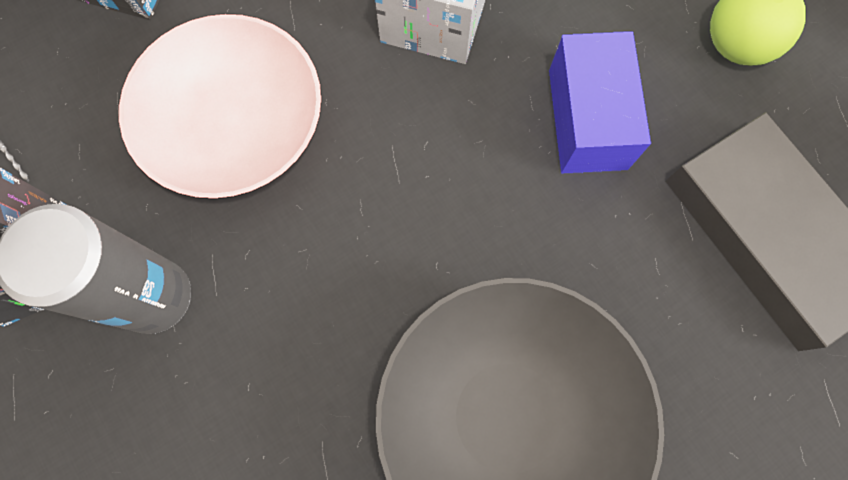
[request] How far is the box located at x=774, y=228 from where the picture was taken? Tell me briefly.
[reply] Roughly 41.8 cm.
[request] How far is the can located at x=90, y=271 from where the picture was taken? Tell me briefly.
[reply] Roughly 30.9 cm.
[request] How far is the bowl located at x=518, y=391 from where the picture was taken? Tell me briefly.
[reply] Roughly 41.8 cm.
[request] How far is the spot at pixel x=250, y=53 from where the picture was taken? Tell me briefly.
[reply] Roughly 47.6 cm.
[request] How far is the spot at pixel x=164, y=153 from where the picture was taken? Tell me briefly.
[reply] Roughly 45.4 cm.
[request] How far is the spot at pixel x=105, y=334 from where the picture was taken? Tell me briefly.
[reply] Roughly 43.2 cm.
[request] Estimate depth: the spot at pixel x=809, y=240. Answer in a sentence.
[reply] It's 41.6 cm away.
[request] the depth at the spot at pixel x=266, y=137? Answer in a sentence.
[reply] The camera is 46.5 cm from the spot at pixel x=266, y=137.
